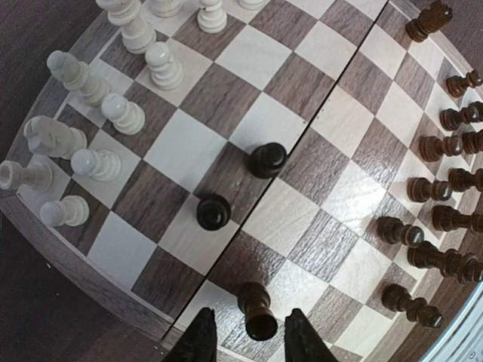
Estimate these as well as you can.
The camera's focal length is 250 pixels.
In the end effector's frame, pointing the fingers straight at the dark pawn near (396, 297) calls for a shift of 8.4 centimeters right and 2.0 centimeters down.
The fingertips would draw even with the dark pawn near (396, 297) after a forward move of 2.2 centimeters.
